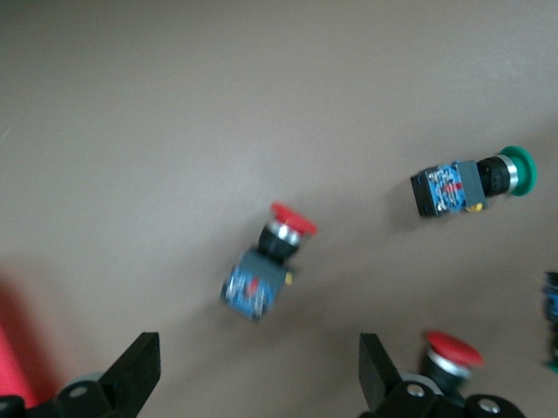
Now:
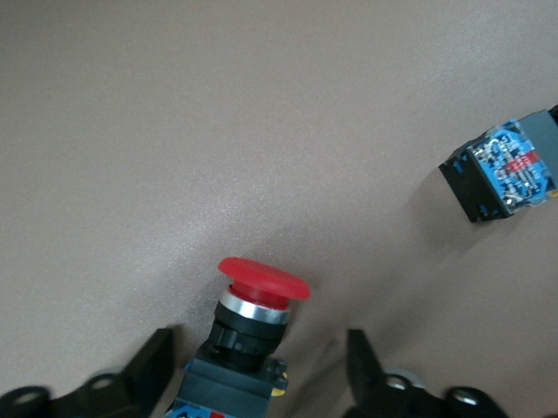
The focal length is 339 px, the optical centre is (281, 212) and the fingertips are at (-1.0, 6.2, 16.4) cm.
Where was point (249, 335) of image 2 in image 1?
[278, 245]
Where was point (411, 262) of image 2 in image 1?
[378, 230]
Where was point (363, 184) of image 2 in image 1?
[361, 177]
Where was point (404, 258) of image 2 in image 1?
[374, 227]
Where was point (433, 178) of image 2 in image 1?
[404, 184]
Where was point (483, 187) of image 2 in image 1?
[427, 196]
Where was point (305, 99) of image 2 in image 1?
[338, 114]
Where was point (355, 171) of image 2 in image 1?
[358, 169]
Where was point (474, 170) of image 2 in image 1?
[425, 185]
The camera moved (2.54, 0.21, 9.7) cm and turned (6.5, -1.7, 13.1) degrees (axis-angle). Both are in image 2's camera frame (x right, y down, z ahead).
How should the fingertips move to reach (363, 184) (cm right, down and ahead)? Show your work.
In image 1: (361, 177)
Lens distortion: small
Without the rotation = (361, 177) rotated by (-6.5, 1.7, -13.1) degrees = (365, 197)
Parallax in y = 197 − 184 = 13 px
Pixels from centre = 197 − 212 = -15 px
Depth = (focal length × move down − pixels from centre × move ahead) ÷ parallax = (339 × 0.21 − (-15) × 9.7) ÷ 13 = (71.19 − (-145.5)) ÷ 13 = 216.69 ÷ 13 = 16.7 cm
Right of the camera = (x − centre x) × depth ÷ focal length = (363 − 281) × 16.7 ÷ 339 = 4.0 cm
Down from the camera = (y − centre y) × depth ÷ focal length = (184 − 212) × 16.7 ÷ 339 = -1.4 cm
Offset = (right, down, depth) − fingertips = (4.0, -1.4, 16.7) − (-1.0, 6.2, 16.4) = (5.0, -7.6, 0.3) cm
Between the fingers? no
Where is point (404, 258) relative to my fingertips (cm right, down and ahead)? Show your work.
In image 1: (374, 227)
Lens distortion: small
Without the rotation = (374, 227) rotated by (-6.5, 1.7, -13.1) degrees = (391, 243)
Parallax in y = 243 − 258 = -15 px
Pixels from centre = 243 − 212 = 31 px
Depth = (focal length × move down − pixels from centre × move ahead) ÷ parallax = (339 × 0.21 − 31 × 9.7) ÷ (-15) = (71.19 − 300.7) ÷ (-15) = -229.51 ÷ (-15) = 15.3 cm
Right of the camera = (x − centre x) × depth ÷ focal length = (404 − 281) × 15.3 ÷ 339 = 5.6 cm
Down from the camera = (y − centre y) × depth ÷ focal length = (258 − 212) × 15.3 ÷ 339 = 2.1 cm
Offset = (right, down, depth) − fingertips = (5.6, 2.1, 15.3) − (-1.0, 6.2, 16.4) = (6.6, -4.1, -1.1) cm
Between the fingers? no
